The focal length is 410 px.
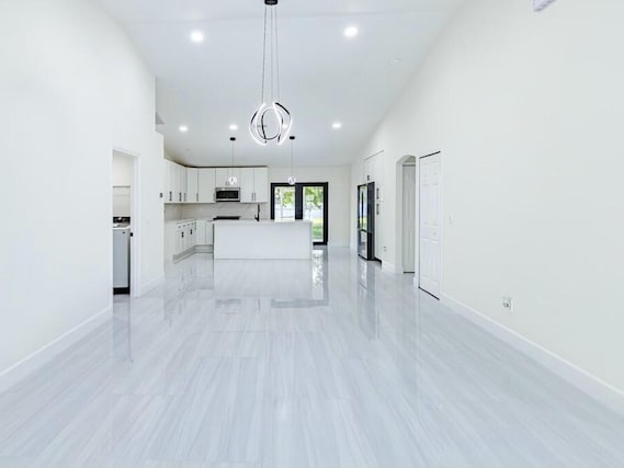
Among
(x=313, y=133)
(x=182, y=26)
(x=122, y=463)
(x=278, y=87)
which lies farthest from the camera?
(x=313, y=133)

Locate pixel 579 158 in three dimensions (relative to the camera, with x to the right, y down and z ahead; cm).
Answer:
(189, -54, 298)

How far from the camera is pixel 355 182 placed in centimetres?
1171

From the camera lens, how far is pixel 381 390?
2.83 meters

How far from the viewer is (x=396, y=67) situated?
21.5ft

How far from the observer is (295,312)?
4.87m

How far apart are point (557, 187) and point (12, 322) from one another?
4.18m

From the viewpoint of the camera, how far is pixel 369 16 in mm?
5270

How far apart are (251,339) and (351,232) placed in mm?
8878

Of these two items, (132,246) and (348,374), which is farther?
(132,246)

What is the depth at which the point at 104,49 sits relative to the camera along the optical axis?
4529 mm

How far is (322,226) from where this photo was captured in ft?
42.7

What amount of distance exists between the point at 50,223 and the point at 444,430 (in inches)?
132

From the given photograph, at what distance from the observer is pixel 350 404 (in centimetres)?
261

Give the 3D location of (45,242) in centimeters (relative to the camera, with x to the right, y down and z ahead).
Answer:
(-220, 7, 332)

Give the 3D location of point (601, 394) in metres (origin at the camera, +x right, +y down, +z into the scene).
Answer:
(1.88, 1.04, 2.74)

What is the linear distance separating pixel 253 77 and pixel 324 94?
143cm

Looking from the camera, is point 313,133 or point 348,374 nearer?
point 348,374

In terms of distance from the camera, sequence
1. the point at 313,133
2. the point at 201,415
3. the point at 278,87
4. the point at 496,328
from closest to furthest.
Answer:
the point at 201,415 < the point at 496,328 < the point at 278,87 < the point at 313,133

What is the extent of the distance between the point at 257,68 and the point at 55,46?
11.4 ft

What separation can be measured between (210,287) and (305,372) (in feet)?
11.7

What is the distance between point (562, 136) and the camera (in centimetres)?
317

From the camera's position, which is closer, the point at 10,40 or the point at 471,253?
the point at 10,40
